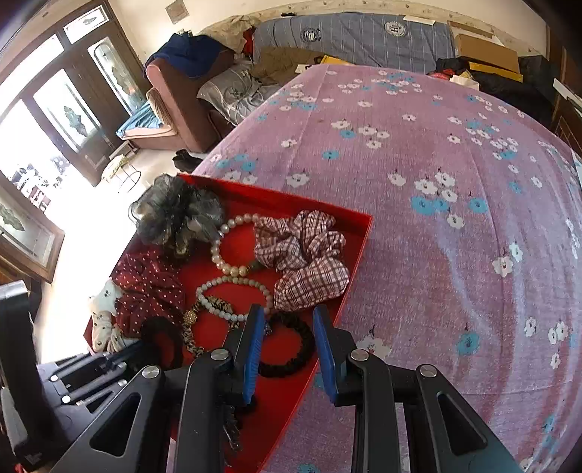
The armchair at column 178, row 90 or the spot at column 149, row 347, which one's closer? The spot at column 149, row 347.
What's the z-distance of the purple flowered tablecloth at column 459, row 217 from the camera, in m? 0.196 m.
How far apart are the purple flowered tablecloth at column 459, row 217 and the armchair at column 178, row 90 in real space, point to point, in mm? 1703 mm.
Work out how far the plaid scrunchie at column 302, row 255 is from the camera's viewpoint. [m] 0.181 m.
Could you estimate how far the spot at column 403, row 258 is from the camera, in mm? 189 mm.
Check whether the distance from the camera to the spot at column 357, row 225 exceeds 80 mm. Yep.
